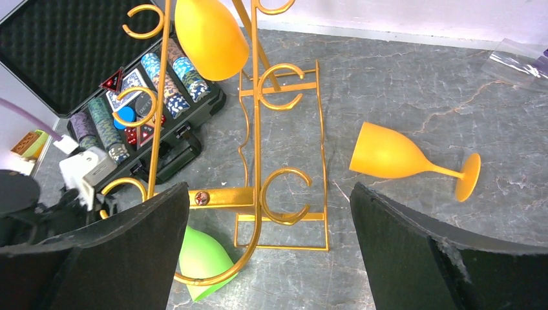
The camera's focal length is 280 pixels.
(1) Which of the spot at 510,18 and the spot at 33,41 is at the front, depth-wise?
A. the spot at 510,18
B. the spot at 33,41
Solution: A
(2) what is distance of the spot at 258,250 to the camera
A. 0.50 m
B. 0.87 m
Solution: A
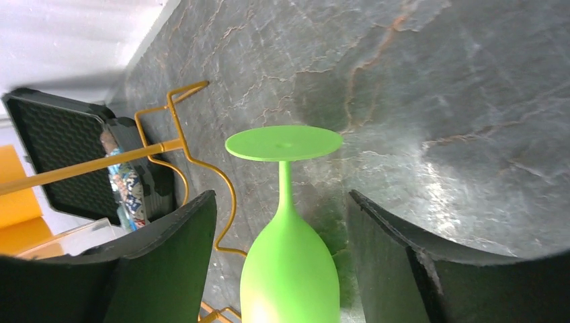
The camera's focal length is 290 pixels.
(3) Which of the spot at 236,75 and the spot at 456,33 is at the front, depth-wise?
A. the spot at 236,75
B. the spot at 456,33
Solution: B
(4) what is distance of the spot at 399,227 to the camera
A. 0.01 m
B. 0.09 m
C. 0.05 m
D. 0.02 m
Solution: B
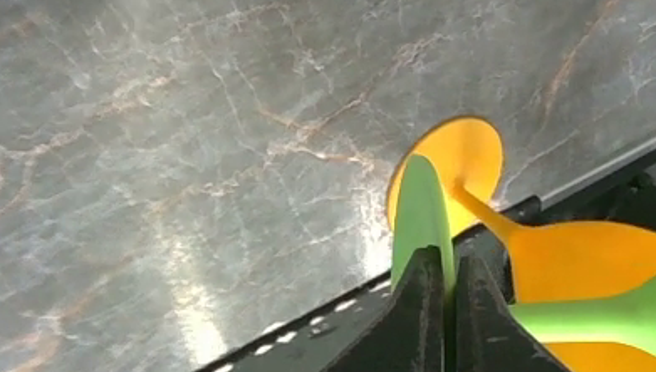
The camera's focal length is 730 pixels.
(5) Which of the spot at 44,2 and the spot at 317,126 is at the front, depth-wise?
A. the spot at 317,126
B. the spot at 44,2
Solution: B
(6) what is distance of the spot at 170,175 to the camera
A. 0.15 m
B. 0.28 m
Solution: B
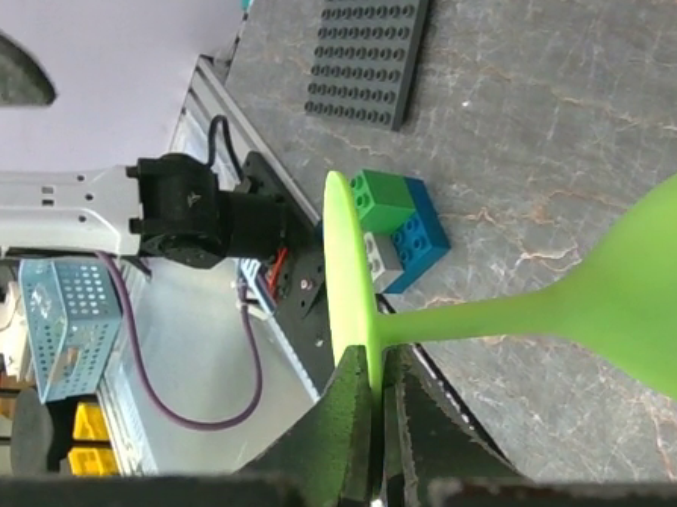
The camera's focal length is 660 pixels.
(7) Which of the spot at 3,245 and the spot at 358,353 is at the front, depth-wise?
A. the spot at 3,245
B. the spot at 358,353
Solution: B
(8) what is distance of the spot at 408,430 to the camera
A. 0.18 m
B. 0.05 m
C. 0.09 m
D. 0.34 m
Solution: C
